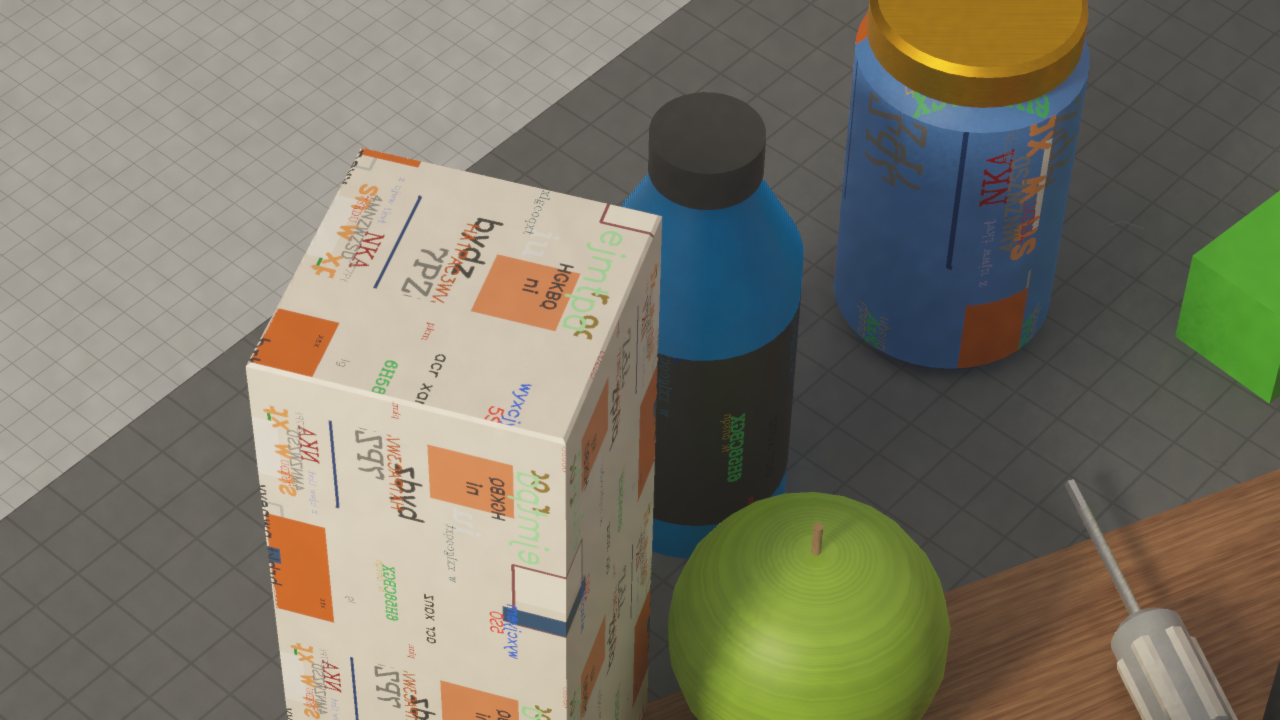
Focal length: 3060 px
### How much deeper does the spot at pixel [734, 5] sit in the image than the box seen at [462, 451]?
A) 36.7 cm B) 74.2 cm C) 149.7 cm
A

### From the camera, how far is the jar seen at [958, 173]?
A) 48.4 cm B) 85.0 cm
B

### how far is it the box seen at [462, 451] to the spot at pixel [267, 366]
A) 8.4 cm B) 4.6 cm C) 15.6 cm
B

